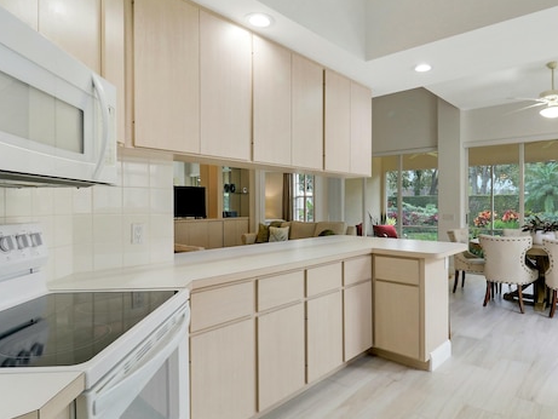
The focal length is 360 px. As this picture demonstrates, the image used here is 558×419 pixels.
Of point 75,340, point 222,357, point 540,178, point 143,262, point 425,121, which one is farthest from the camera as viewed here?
point 425,121

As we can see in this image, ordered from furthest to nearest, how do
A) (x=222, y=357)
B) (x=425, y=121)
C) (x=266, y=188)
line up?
(x=266, y=188)
(x=425, y=121)
(x=222, y=357)

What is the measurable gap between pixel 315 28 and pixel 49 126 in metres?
1.72

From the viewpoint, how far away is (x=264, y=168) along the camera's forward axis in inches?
106

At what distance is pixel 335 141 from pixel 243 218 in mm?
3893

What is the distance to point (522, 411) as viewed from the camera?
1.97m

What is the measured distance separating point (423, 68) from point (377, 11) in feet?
1.83

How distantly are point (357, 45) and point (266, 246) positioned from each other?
1.62m

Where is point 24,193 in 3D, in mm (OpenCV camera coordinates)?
(-996, -64, 1543)

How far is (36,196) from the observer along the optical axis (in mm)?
1607

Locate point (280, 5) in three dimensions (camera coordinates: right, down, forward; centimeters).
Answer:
(2, -116, 205)

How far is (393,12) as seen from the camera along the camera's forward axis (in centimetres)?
246

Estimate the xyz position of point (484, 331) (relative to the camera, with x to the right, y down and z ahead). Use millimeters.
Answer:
(2002, 1181, 3251)

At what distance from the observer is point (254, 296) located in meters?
1.87

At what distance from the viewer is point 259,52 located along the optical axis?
2.32 m

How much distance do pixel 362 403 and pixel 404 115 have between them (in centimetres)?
574

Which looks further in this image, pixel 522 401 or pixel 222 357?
pixel 522 401

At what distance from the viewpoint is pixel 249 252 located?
2484 mm

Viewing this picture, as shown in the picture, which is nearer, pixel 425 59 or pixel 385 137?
pixel 425 59

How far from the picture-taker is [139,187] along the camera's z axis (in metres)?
2.07

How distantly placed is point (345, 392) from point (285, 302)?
0.83m

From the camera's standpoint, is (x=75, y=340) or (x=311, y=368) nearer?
(x=75, y=340)

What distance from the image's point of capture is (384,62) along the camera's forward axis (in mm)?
2628
